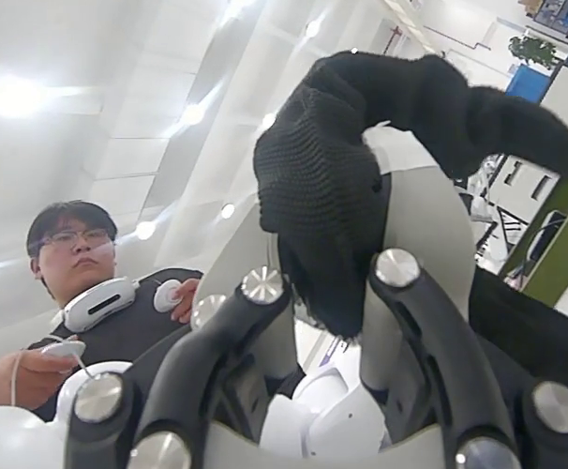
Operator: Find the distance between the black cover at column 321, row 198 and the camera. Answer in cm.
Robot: 9.7
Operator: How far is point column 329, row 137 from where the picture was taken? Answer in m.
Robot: 0.100
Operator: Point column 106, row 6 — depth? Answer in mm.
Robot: 2737
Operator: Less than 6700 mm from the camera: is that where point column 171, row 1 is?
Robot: Yes
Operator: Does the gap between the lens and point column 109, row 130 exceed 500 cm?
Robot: No
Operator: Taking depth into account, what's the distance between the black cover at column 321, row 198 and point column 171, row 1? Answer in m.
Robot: 3.513
